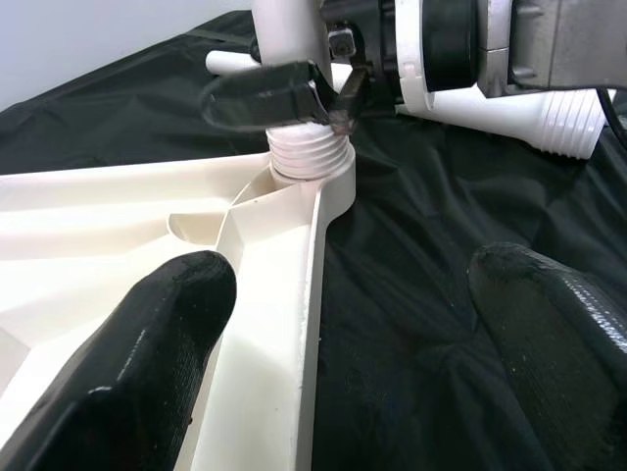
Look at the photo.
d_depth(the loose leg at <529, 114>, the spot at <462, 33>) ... 13.1 cm
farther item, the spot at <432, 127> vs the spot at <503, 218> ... the spot at <432, 127>
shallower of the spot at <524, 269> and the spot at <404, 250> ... the spot at <524, 269>
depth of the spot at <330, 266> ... 26.2 cm
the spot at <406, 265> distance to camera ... 24.3 cm
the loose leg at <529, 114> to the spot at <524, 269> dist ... 24.6 cm
